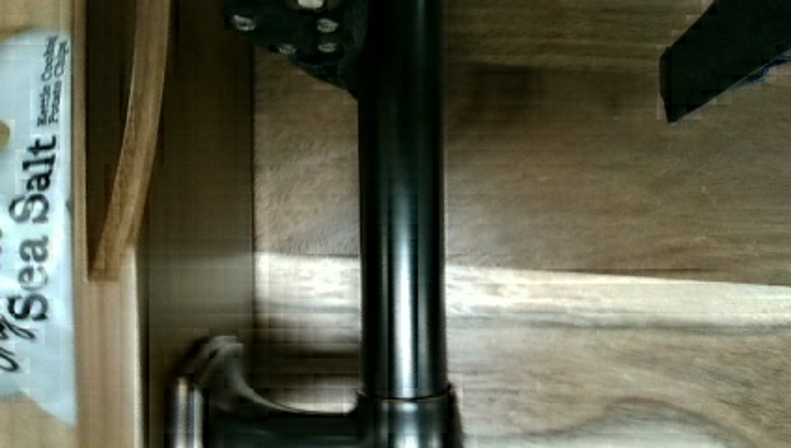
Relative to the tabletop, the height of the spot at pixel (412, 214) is three inches.
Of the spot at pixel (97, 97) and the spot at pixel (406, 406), the spot at pixel (406, 406) is lower.
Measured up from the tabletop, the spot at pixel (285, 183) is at zero inches.
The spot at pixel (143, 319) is four inches above the tabletop.
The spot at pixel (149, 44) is four inches above the tabletop.
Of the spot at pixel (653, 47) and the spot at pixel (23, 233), the spot at pixel (653, 47) is lower.
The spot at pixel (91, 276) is four inches above the tabletop.
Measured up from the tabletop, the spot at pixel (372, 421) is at three inches.
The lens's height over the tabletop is eight inches.
